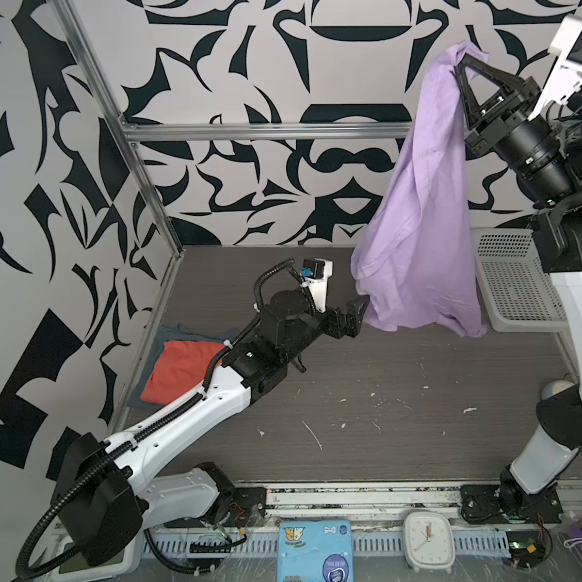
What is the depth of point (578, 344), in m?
0.451
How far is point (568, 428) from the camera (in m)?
0.481
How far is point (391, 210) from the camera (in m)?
0.529
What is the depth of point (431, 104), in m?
0.444
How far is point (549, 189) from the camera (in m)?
0.423
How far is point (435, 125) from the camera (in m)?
0.453
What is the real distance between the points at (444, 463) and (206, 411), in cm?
56.9
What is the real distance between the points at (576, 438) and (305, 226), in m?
0.944
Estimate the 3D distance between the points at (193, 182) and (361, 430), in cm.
83.5
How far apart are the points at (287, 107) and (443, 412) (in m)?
0.846
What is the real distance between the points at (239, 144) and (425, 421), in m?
0.863
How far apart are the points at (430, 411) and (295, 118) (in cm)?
80.9
